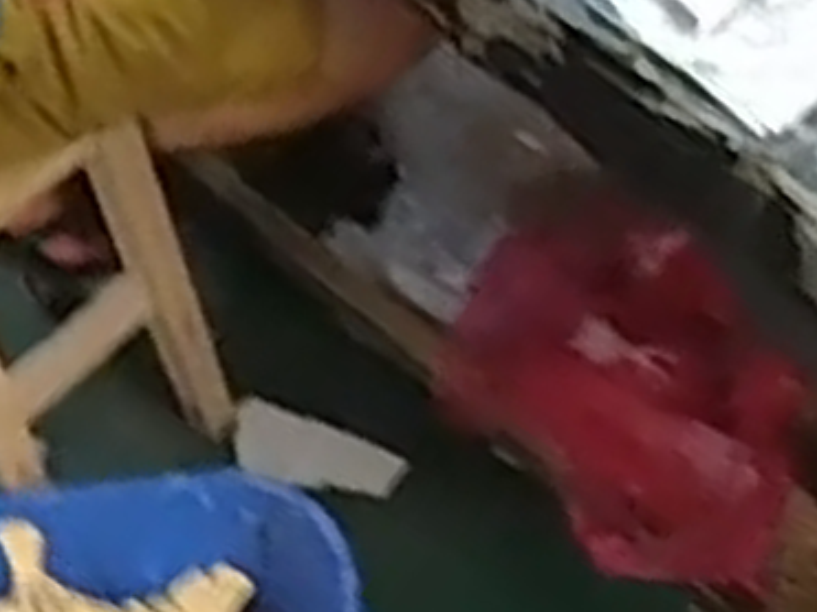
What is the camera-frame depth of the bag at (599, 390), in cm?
150.6
